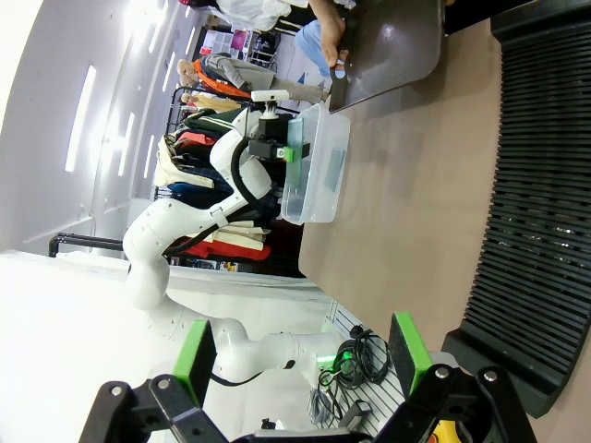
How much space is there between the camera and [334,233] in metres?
0.891

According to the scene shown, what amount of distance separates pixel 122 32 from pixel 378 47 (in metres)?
2.925

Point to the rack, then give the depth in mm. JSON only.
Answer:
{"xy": [545, 185], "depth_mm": 308}

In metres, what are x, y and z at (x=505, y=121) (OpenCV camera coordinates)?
(0.278, -0.142, 0.368)

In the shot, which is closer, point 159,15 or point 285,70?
point 159,15

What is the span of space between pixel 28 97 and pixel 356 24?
6.597 feet

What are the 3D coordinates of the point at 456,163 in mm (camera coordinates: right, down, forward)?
(258, -104, 490)

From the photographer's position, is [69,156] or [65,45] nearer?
[65,45]

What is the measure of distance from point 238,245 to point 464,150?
155.6cm

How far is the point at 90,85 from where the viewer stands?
2176mm

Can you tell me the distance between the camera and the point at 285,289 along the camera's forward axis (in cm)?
165.8

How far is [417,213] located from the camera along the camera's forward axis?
575mm

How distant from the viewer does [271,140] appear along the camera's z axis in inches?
26.61

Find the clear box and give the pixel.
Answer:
(319, 170)

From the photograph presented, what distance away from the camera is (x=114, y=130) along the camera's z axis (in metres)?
2.814

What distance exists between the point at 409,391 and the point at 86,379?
143.6 cm

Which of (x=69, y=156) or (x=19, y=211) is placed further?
(x=69, y=156)

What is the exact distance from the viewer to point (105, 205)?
291.7 centimetres

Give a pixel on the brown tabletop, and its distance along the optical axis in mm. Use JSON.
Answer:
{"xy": [416, 185], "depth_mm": 587}

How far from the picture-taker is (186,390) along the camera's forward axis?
0.094 metres
